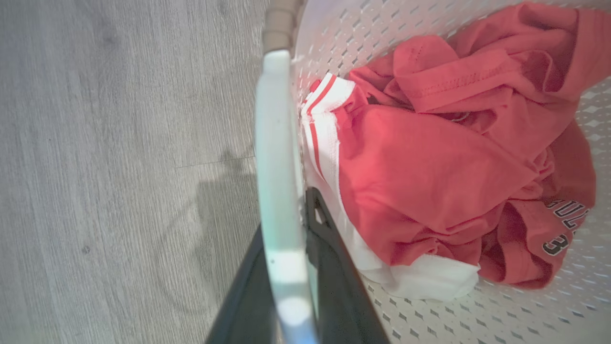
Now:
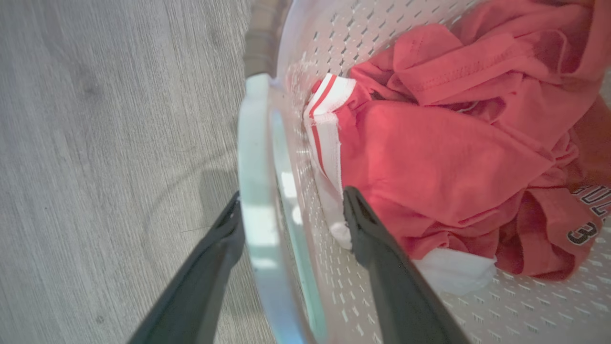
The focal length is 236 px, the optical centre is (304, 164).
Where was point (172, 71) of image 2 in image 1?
[184, 31]
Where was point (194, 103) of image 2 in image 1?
[200, 58]
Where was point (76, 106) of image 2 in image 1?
[94, 51]
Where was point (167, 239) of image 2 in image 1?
[162, 173]
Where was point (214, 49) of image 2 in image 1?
[221, 17]
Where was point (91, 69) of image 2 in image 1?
[112, 22]
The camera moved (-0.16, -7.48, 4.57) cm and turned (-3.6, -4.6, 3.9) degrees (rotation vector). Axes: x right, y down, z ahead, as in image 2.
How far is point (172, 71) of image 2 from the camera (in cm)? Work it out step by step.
Match in image 1: (184, 31)
Lens distortion: small
Without the rotation = (184, 31) rotated by (3.6, 4.6, -3.9) degrees = (194, 24)
Parallax in y = 24 - 71 = -47 px
Pixels from centre = 24 - 164 = -140 px
Depth = (focal length × move down - pixels from centre × move ahead) / parallax = (236 × (-7.48) - (-140) × 4.57) / (-47) = (-1765.28 - (-639.8)) / (-47) = -1125.48 / (-47) = 23.9 cm
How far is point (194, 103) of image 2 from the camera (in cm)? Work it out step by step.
Match in image 1: (200, 58)
Lens distortion: small
Without the rotation = (200, 58) rotated by (3.6, 4.6, -3.9) degrees = (212, 50)
Parallax in y = 50 - 103 = -53 px
Pixels from centre = 50 - 164 = -114 px
Depth = (focal length × move down - pixels from centre × move ahead) / parallax = (236 × (-7.48) - (-114) × 4.57) / (-53) = (-1765.28 - (-520.98)) / (-53) = -1244.3 / (-53) = 23.5 cm
